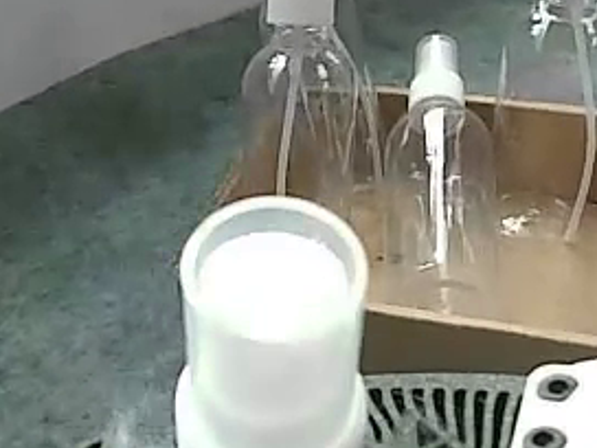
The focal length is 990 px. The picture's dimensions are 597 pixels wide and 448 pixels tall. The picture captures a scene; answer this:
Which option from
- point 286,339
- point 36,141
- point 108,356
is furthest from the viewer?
point 36,141

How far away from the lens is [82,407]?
342 mm

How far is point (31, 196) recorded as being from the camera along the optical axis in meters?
0.455

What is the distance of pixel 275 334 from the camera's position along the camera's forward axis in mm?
97

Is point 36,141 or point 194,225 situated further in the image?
point 36,141

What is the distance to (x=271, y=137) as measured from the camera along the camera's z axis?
1.174 ft

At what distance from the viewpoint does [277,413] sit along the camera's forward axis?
0.101 meters

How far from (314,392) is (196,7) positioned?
0.532 meters

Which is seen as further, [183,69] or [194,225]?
[183,69]

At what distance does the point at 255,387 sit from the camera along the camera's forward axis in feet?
0.328

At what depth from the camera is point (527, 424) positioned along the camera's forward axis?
140 millimetres

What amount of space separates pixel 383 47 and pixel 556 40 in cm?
20.5

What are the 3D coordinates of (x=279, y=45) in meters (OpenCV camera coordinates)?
(-0.007, -0.062, 0.351)

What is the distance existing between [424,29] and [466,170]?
20.6 centimetres

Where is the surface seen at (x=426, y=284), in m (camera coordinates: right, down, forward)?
(0.050, 0.024, 0.395)

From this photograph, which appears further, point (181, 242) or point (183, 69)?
point (183, 69)

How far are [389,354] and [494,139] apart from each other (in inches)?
5.42

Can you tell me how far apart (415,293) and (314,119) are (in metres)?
0.079

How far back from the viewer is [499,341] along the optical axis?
0.314 metres

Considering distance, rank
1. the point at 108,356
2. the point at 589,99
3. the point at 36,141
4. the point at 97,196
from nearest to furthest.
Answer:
the point at 108,356, the point at 589,99, the point at 97,196, the point at 36,141

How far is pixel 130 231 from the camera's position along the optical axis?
432 mm

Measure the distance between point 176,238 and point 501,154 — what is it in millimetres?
141

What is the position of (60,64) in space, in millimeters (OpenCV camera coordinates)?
(-132, -89, 548)
